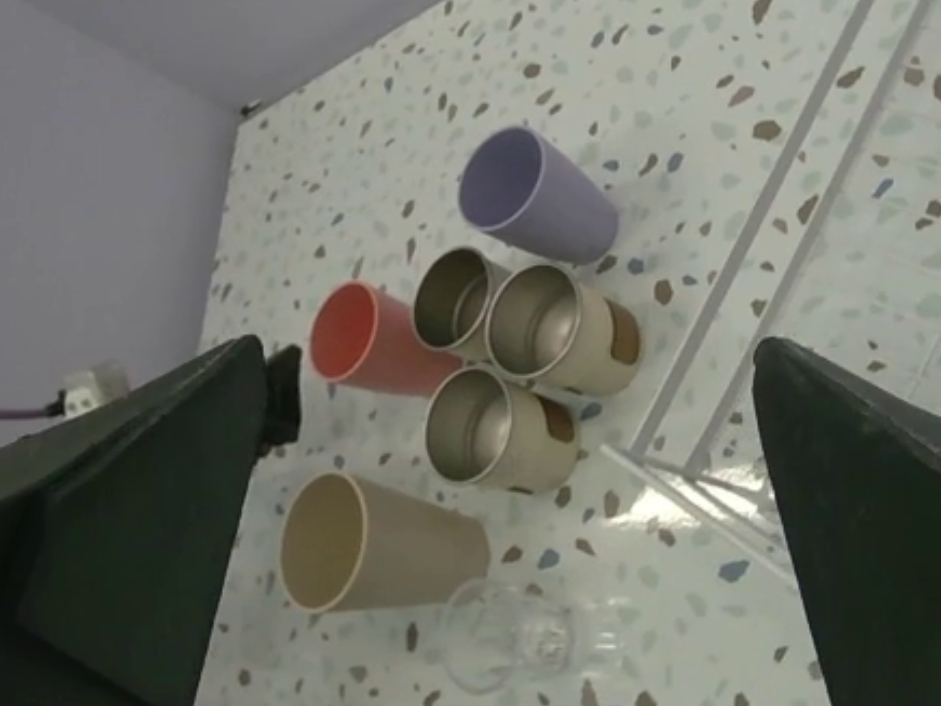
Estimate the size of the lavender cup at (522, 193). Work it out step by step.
True size ≈ 11.7 cm
Endpoints: (475, 153), (598, 258)
Size in the image = √((598 − 475)² + (258 − 153)²) = 162 px
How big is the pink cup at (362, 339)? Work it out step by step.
True size ≈ 9.8 cm
Endpoints: (326, 301), (415, 393)
Size in the image = √((415 − 326)² + (393 − 301)²) = 128 px
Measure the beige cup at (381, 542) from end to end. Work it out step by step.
True size ≈ 14.2 cm
Endpoints: (281, 542), (486, 542)
Size in the image = 486 − 281 = 205 px
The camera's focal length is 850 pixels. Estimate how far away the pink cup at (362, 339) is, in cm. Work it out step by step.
Distance = focal length × true size ÷ size in the image = 850 × 9.8 ÷ 128 = 65.1 cm
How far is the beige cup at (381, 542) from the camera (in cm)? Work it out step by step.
Distance = focal length × true size ÷ size in the image = 850 × 14.2 ÷ 205 = 58.9 cm
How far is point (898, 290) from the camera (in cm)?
48.0
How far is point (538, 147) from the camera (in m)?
0.59
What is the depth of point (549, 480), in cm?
57.4
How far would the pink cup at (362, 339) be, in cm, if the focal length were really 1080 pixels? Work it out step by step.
Distance = focal length × true size ÷ size in the image = 1080 × 9.8 ÷ 128 = 82.7 cm
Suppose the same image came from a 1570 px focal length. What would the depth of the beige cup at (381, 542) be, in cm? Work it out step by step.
Distance = focal length × true size ÷ size in the image = 1570 × 14.2 ÷ 205 = 108.8 cm
